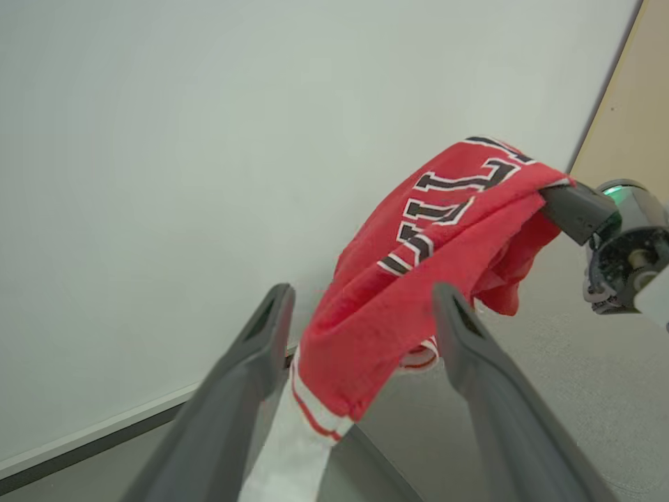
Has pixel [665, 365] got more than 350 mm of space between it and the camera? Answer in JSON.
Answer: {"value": true}
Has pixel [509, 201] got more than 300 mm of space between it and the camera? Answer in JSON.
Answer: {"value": false}
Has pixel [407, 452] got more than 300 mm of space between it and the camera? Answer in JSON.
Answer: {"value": true}
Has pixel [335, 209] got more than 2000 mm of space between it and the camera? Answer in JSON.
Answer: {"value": false}
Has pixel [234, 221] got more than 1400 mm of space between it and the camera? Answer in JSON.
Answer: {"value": false}
